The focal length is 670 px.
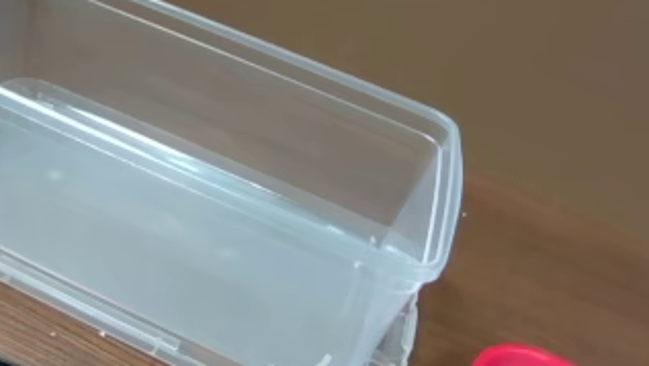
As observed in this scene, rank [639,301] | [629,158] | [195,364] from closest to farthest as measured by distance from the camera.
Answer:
[195,364], [639,301], [629,158]

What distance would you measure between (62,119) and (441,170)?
0.212 meters

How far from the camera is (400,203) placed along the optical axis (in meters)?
0.456

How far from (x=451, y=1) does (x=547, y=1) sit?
7.4 cm

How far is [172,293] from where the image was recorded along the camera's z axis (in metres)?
0.320

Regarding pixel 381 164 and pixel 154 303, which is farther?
pixel 381 164

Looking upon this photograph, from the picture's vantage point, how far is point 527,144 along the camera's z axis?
0.614 meters

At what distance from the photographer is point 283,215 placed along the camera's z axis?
0.268 metres

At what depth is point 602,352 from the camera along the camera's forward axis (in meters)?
0.463

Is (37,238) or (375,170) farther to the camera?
(375,170)

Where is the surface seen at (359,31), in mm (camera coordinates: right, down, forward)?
(29, -136, 603)

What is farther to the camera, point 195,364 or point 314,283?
point 195,364

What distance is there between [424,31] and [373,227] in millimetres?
210

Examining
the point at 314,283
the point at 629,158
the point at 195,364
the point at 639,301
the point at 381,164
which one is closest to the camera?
the point at 314,283

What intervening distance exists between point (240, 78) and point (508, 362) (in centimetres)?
24.4

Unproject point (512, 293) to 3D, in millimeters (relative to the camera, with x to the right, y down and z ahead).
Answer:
(129, 77, 487)

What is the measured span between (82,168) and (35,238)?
2.87 inches

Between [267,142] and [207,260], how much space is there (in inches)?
7.09

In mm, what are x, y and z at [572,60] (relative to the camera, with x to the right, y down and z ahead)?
(200, -101, 576)

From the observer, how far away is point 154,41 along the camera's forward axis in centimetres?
45.3

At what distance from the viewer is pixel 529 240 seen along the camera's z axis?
1.840 ft

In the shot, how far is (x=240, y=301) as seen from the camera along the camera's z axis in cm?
31.0

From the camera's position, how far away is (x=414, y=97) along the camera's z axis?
618 millimetres
